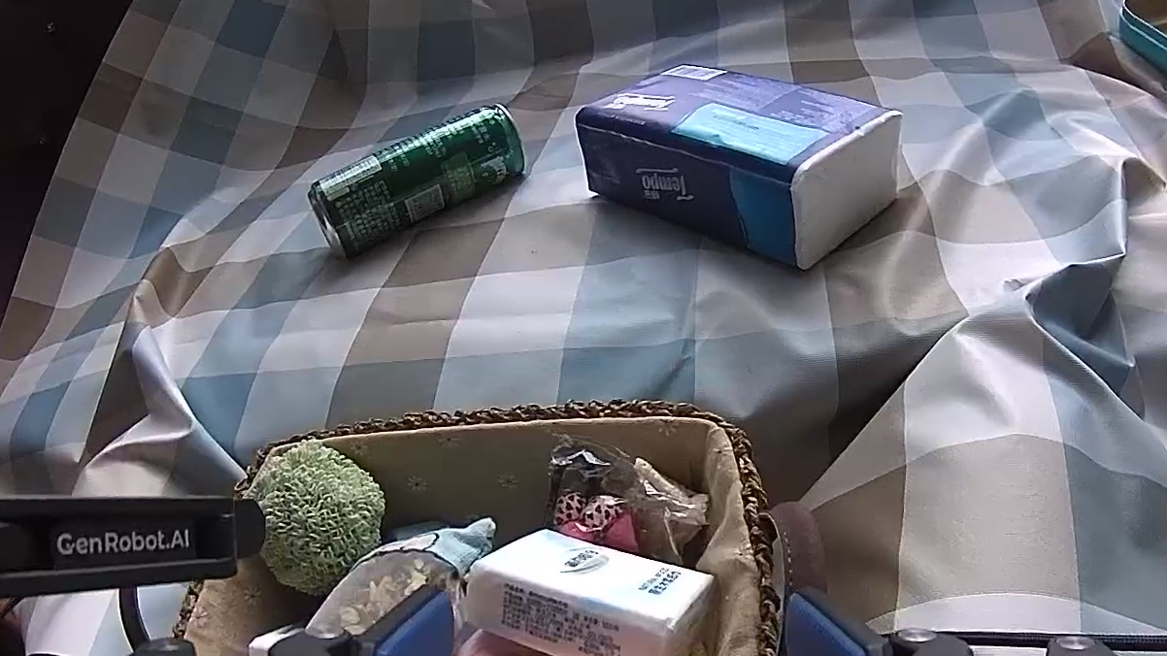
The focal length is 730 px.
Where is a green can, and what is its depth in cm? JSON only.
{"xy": [417, 177], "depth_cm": 43.0}
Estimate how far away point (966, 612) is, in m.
0.20
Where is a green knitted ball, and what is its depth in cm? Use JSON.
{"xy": [320, 516], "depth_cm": 27.9}
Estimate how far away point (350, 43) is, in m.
0.65
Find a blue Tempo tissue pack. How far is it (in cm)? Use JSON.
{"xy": [743, 157], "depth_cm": 32.3}
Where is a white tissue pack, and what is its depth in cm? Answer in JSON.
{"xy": [592, 604], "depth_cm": 22.7}
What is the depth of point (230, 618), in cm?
27.7
